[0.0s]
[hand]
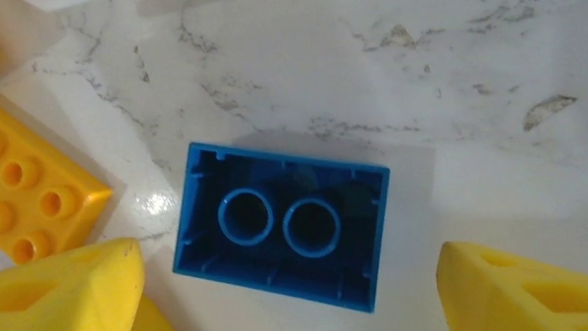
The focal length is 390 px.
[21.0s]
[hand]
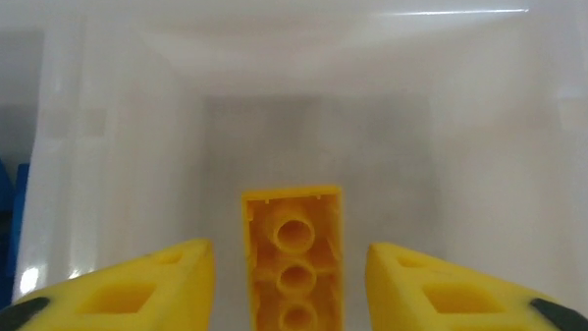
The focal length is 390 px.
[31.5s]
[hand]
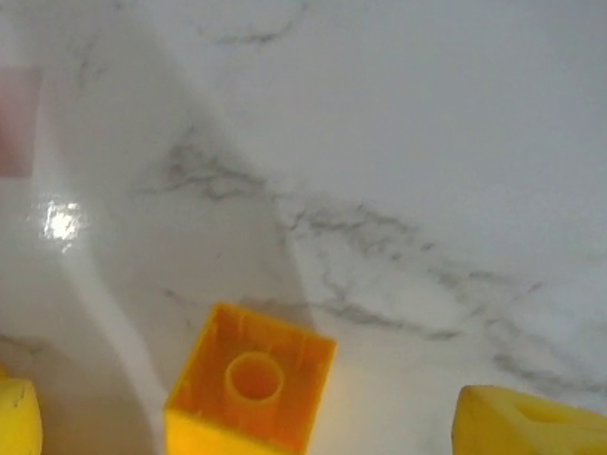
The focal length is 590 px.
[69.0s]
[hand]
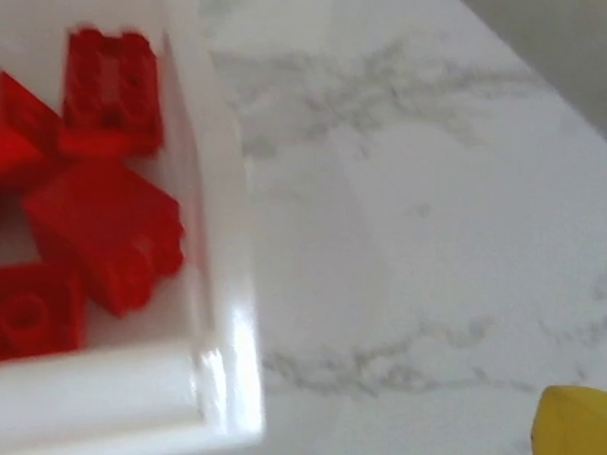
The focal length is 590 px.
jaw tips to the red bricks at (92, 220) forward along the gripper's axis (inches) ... 3.5
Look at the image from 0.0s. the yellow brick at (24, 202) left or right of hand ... left
